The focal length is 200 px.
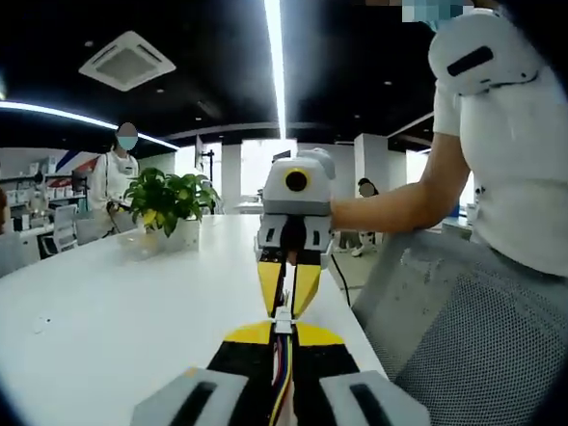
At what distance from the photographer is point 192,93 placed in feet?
9.83

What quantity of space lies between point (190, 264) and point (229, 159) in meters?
5.44

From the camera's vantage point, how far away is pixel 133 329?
0.23 m

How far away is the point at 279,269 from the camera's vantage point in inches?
6.56

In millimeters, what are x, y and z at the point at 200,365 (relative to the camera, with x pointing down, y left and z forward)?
(190, 108, 187)

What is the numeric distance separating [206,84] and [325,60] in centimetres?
196.3

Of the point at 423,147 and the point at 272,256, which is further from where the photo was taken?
the point at 423,147

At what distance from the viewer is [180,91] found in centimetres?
283.4

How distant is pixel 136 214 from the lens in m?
0.65

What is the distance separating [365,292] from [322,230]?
7.78 inches

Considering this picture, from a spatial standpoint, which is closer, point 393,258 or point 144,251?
point 393,258

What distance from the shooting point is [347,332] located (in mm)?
265

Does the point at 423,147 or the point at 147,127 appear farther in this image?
the point at 423,147

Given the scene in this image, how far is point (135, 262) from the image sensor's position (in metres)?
0.54

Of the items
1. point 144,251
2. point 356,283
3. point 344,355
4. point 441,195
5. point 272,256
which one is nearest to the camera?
point 344,355

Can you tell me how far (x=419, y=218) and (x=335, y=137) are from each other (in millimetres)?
5535

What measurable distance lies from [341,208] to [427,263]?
0.17 metres

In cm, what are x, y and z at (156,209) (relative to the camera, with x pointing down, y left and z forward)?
(-1.9, 43.8, 60.4)

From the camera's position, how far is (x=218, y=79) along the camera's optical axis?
270.5 cm

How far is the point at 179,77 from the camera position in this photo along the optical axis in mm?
2418

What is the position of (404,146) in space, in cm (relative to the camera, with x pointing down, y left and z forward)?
(-195.0, -341.2, 486.9)

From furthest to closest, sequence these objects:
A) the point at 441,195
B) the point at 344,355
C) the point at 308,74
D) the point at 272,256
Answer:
the point at 308,74 → the point at 441,195 → the point at 272,256 → the point at 344,355

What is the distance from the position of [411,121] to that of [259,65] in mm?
3431
